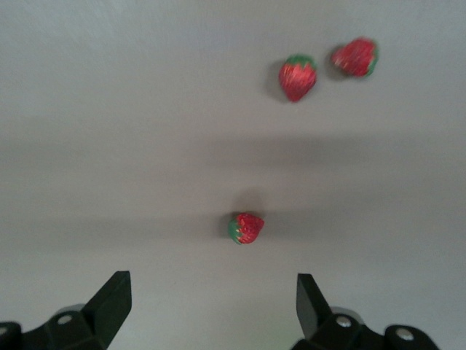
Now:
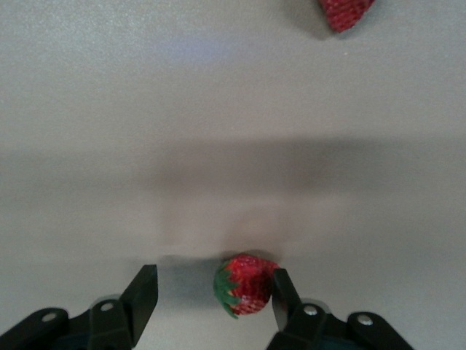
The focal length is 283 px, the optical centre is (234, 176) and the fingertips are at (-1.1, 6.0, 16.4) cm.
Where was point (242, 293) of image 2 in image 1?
[243, 230]
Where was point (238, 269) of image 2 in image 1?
[242, 219]
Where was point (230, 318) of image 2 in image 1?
[236, 244]
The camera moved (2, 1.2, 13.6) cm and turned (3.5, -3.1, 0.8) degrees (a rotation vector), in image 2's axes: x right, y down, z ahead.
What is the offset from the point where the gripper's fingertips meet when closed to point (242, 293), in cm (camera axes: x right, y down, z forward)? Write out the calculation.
Match in image 1: (243, 230)
Lens distortion: small
Corrected for the turn = (243, 230) rotated by (-3.5, 3.1, -0.8) degrees = (259, 248)
Disparity in y = 248 - 293 = -45 px
Pixels from centre = 248 - 176 = 72 px
Depth = (focal length × move down - pixels from centre × move ahead) / disparity = (283 × 1.2 - 72 × 13.6) / (-45) = (339.6 - 979.2) / (-45) = -639.6 / (-45) = 14.2 cm
Right of the camera = (x - centre x) × depth / focal length = (242 - 234) × 14.2 / 283 = 0.4 cm
Down from the camera = (y - centre y) × depth / focal length = (293 - 176) × 14.2 / 283 = 5.9 cm
Offset = (right, down, depth) - fingertips = (0.4, 5.9, 14.2) - (-1.1, 6.0, 16.4) = (1.5, -0.1, -2.2) cm
Between the fingers? yes
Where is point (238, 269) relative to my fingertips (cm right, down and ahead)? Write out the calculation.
Match in image 1: (242, 219)
Lens distortion: small
Corrected for the turn = (242, 219) rotated by (-3.5, 3.1, -0.8) degrees = (258, 237)
Disparity in y = 237 - 269 = -32 px
Pixels from centre = 237 - 176 = 61 px
Depth = (focal length × move down - pixels from centre × move ahead) / disparity = (283 × 1.2 - 61 × 13.6) / (-32) = (339.6 - 829.6) / (-32) = -490 / (-32) = 15.3 cm
Right of the camera = (x - centre x) × depth / focal length = (238 - 234) × 15.3 / 283 = 0.2 cm
Down from the camera = (y - centre y) × depth / focal length = (269 - 176) × 15.3 / 283 = 5.0 cm
Offset = (right, down, depth) - fingertips = (0.2, 5.0, 15.3) - (-1.1, 6.0, 16.4) = (1.3, -1.0, -1.1) cm
Between the fingers? maybe
